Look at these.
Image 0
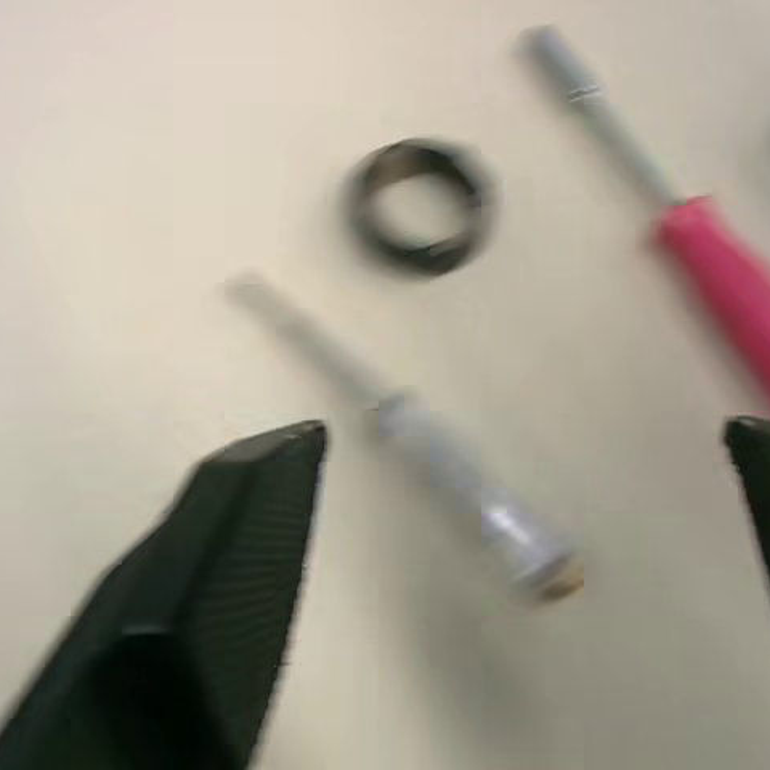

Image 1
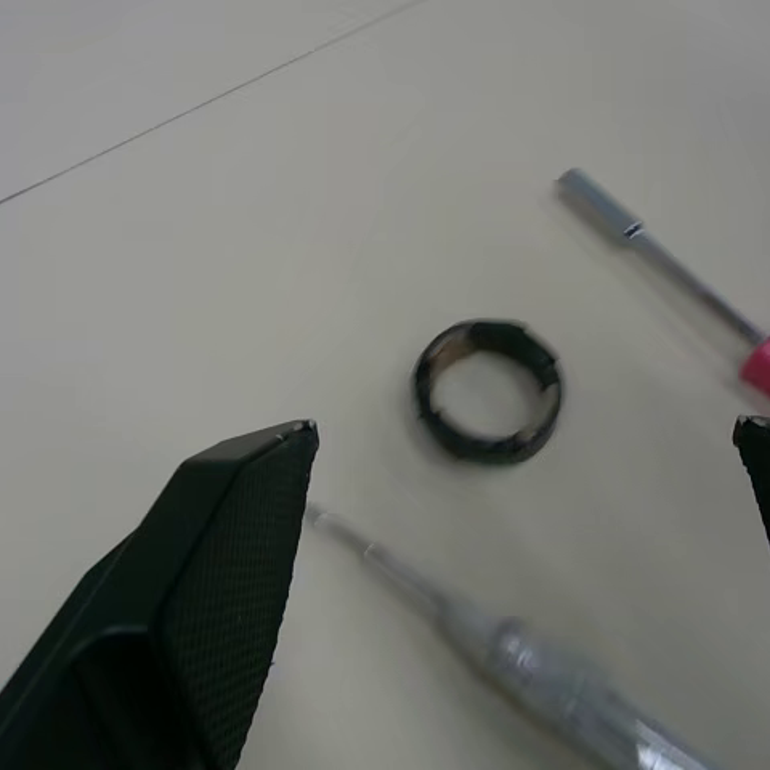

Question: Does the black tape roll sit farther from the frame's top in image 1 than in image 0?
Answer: Yes.

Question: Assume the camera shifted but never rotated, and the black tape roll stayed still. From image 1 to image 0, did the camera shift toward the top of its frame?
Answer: No.

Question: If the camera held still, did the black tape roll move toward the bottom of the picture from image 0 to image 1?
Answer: Yes.

